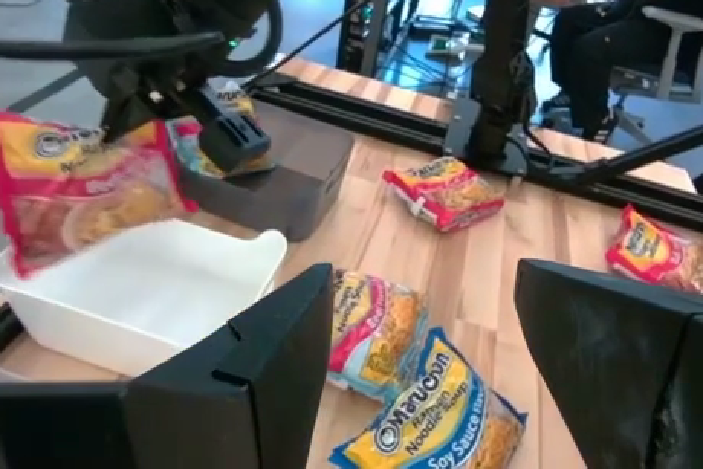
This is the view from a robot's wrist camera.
Input: Coming at the blue-and-yellow Maruchan packet located at (450, 425) from the same side as the red-and-yellow plastic ramen packet located at (86, 187): is that the left or right in the camera image?
Output: left
Input: If the red-and-yellow plastic ramen packet located at (86, 187) slides left in the image, does the sideways gap between it and the blue-and-yellow Maruchan packet located at (450, 425) get smaller?
Output: no
Input: If you were moving the white bin located at (119, 307) instead, would you move it right or left, as the camera sees it, to put it dead centre?
Output: right
